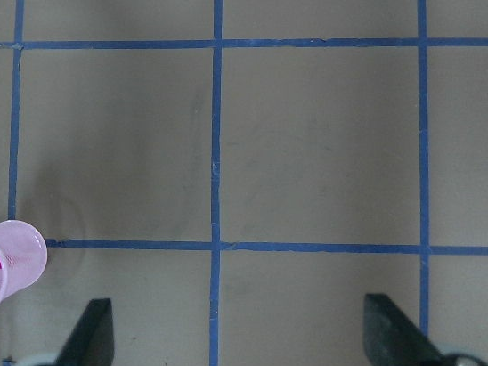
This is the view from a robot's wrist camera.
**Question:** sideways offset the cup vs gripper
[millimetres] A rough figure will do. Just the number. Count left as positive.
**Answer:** 209

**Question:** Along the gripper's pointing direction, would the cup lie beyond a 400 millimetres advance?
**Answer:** no

